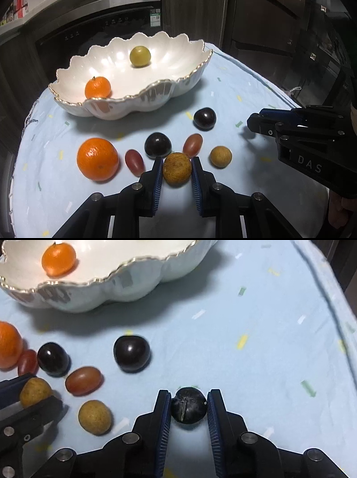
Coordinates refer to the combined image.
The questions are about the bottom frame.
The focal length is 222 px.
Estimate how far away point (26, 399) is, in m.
0.12
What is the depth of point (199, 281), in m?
0.23
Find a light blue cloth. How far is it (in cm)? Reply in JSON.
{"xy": [275, 340], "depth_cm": 17.3}
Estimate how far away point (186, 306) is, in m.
0.20
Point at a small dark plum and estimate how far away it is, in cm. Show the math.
Location: (188, 406)
Opposite edges: (189, 386), (189, 425)
Span in the image = 425 - 386 = 39 px
Real span: about 2.3 cm
Distance from the camera = focal length * real span / span in the image = 222 * 2.3 / 39 = 13.1 cm
